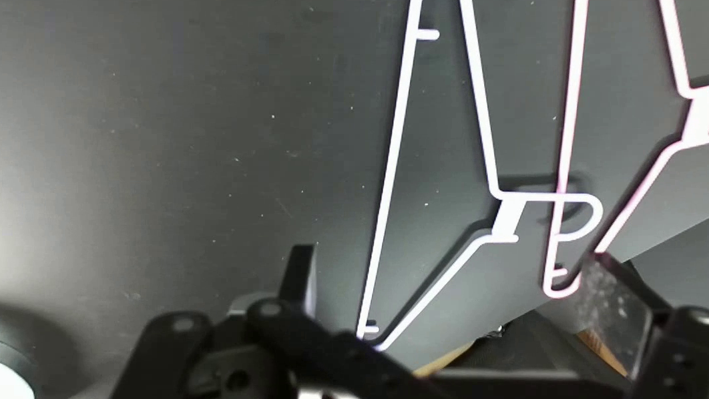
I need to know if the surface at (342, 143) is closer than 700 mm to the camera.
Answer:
yep
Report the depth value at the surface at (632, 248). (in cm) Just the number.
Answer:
49.6
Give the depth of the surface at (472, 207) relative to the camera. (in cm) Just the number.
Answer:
43.2
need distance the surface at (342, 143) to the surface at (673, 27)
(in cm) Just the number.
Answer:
24.6
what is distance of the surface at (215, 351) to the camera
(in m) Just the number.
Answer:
0.109
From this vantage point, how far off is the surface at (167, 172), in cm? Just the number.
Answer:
37.2
